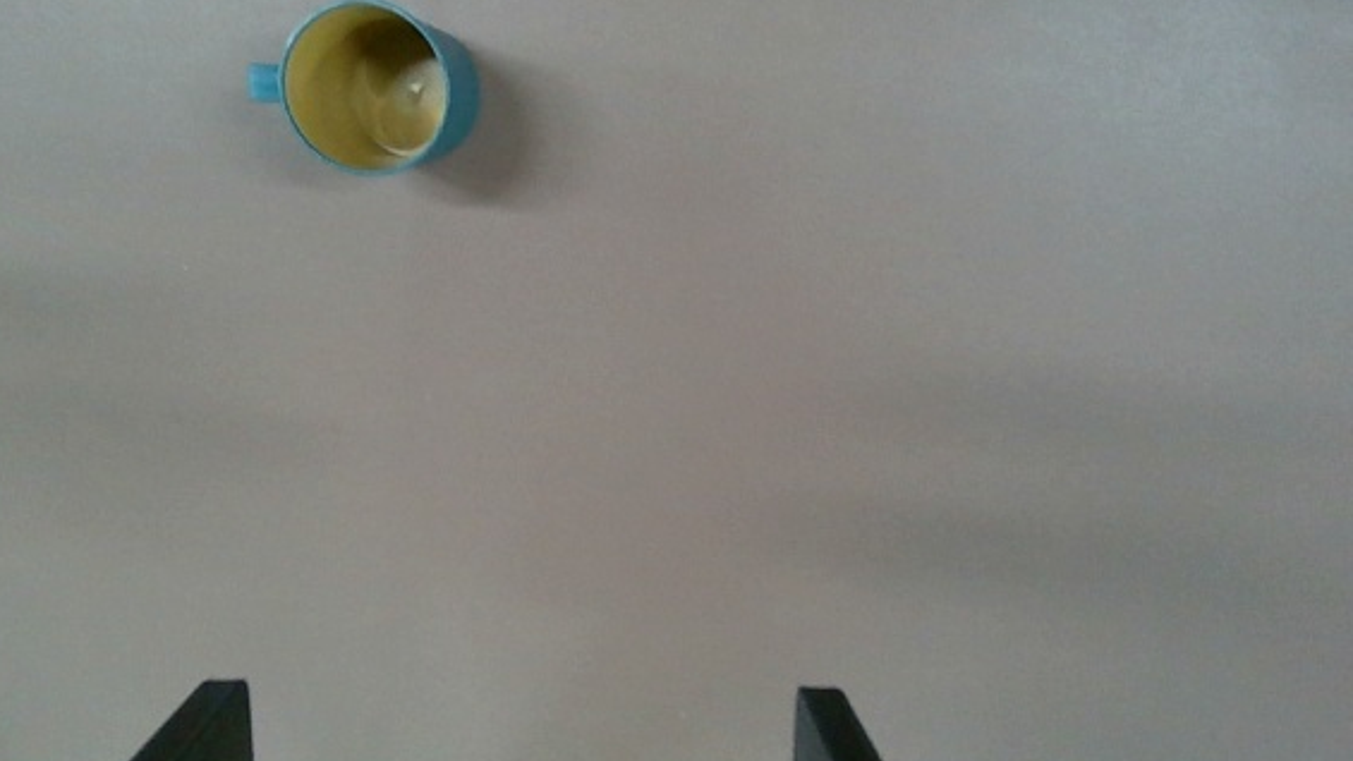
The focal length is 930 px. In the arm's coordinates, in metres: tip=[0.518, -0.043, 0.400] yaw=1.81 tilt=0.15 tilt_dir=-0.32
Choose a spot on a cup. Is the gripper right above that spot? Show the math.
Cup: at (377, 89)
Where the gripper would land: (622, 305)
Offset right in the image ≈ -0.141 m
Offset up in the image ≈ 0.126 m
Image right, in the arm's axes = (cos(yaw), sin(yaw)) = (cos(1.81), sin(1.81)) = (-0.237, 0.972)
Image up, in the arm's axes = (-sin(yaw), cos(yaw)) = (-0.972, -0.237)
Move = offset right * image right + offset up * image up = -0.141 * (-0.237, 0.972) + 0.126 * (-0.972, -0.237) = (-0.089, -0.167) m
Target = tip + move = (0.518, -0.043) + (-0.089, -0.167) = (0.429, -0.210) m
Distance to move = sqrt((-0.089)^2 + (-0.167)^2) = 0.189 m
Lined up (within 0.02 m)? 0.189 >= 0.02, so no
